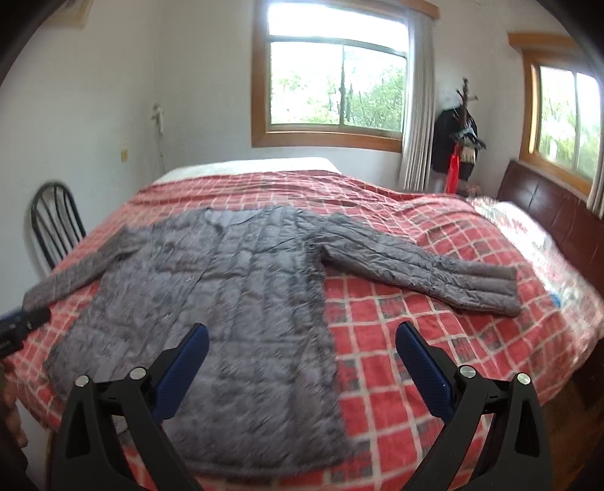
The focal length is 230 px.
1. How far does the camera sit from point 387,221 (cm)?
57.0
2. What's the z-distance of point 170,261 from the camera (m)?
0.388
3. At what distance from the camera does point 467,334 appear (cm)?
27.8
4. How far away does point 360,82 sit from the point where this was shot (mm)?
1694
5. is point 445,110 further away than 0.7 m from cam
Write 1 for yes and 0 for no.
1
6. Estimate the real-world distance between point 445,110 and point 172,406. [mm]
2682
